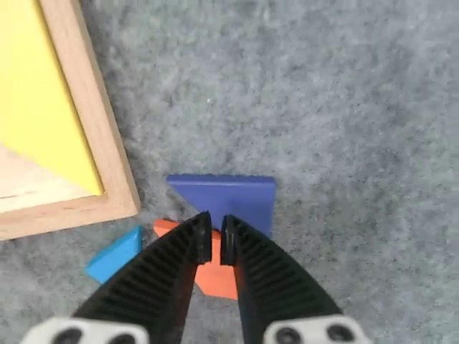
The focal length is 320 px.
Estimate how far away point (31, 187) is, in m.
0.138
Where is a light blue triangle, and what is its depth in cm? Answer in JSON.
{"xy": [114, 252], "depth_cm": 14.7}
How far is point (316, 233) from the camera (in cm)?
16.7
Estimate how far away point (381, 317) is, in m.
0.197
